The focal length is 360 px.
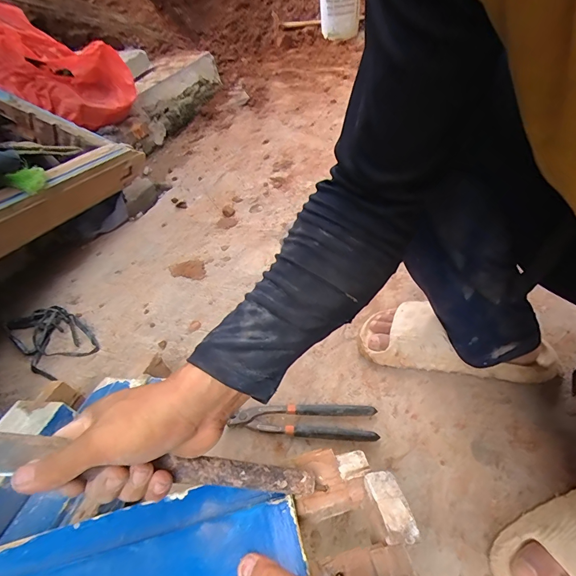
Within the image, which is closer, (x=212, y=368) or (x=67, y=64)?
(x=212, y=368)

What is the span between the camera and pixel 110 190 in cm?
95.9

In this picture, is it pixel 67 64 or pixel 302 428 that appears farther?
pixel 67 64

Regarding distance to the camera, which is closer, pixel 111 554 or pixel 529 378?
pixel 111 554

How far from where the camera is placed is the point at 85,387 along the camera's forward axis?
626mm

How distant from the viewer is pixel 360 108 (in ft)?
0.917

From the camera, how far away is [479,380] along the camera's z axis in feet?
1.807

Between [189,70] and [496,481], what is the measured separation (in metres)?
2.110

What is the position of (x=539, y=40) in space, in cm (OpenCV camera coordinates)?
(13.1, -12.9, 18.8)

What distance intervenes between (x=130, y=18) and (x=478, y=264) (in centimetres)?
270.2

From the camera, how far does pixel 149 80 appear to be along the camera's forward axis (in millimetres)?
1575

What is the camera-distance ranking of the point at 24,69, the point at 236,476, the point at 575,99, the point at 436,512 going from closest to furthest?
1. the point at 575,99
2. the point at 236,476
3. the point at 436,512
4. the point at 24,69

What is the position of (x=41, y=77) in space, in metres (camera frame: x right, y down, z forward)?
(-0.725, -0.619, 1.053)

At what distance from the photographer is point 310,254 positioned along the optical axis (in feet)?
0.977

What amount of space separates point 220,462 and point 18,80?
124.5cm

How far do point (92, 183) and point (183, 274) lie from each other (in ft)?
1.071

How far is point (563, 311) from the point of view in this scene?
61.5 centimetres

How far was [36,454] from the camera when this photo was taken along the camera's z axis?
26.2 cm

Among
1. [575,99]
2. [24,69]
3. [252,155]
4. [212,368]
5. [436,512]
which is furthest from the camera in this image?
[252,155]

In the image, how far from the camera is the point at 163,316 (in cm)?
73.7

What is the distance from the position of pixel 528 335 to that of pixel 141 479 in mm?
518

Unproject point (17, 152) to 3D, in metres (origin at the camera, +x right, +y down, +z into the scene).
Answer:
(-0.553, -0.276, 0.728)

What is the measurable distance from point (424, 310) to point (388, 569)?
0.398m
